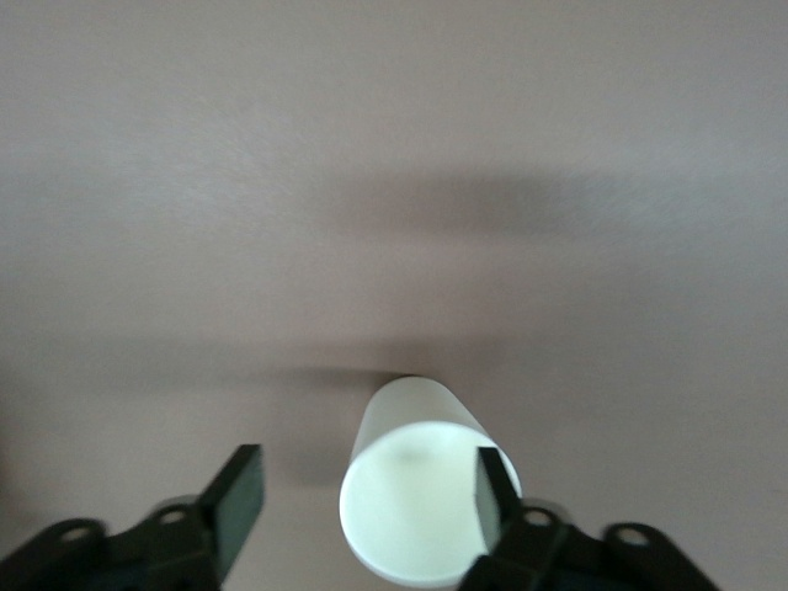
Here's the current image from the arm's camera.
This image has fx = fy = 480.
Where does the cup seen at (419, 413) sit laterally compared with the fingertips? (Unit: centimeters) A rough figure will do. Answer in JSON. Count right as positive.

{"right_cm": 2}

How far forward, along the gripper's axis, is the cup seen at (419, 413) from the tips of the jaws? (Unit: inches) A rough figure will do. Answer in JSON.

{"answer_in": 2}

